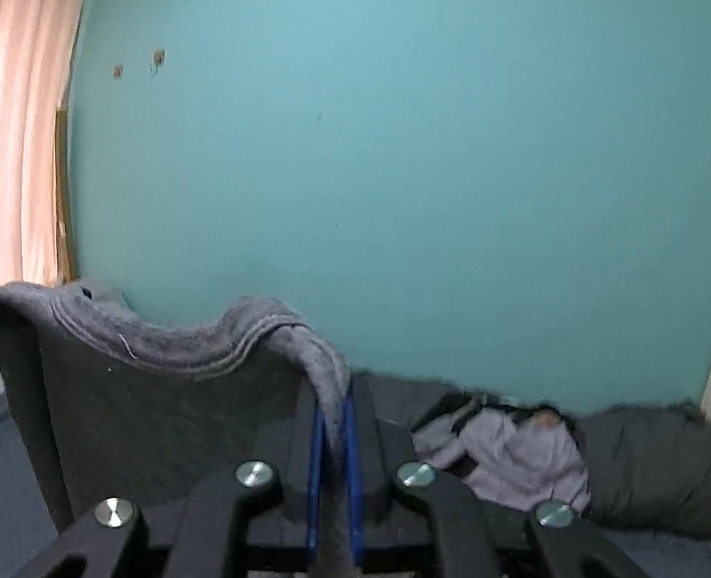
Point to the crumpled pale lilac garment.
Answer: 516,453
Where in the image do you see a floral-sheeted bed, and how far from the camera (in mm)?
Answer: floral-sheeted bed not found
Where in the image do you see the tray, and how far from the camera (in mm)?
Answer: not in view
